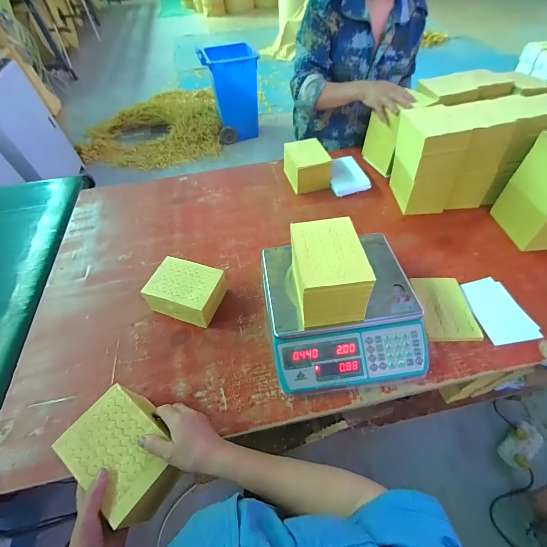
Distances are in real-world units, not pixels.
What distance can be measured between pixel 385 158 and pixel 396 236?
0.318 m

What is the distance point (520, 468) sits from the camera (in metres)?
1.136

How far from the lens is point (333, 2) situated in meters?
0.846

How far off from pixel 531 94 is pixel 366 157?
1.529 ft

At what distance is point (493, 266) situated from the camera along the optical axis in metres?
0.706

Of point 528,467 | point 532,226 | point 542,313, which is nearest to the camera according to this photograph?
point 542,313

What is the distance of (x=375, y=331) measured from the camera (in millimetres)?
533

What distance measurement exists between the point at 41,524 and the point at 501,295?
5.093 feet

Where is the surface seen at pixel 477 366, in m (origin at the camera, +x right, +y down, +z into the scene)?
(0.419, 0.190, 0.557)

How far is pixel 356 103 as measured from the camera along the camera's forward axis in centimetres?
101.2

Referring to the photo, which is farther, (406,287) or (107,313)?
(107,313)

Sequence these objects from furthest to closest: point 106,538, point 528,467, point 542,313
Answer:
point 528,467, point 542,313, point 106,538

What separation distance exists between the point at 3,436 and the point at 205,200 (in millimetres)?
751

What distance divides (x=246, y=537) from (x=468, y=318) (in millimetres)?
600

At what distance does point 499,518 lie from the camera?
1.055 metres

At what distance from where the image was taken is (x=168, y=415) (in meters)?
0.446

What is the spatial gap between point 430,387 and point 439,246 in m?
0.391

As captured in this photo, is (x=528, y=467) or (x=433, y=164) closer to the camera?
(x=433, y=164)

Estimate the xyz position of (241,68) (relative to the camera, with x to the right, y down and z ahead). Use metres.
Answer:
(-0.282, -1.798, 2.377)

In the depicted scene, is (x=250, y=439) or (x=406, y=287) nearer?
(x=406, y=287)

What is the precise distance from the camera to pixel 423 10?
923mm

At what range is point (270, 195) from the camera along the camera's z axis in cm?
92.5

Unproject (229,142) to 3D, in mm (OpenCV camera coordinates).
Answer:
(-426, -1263, 2617)
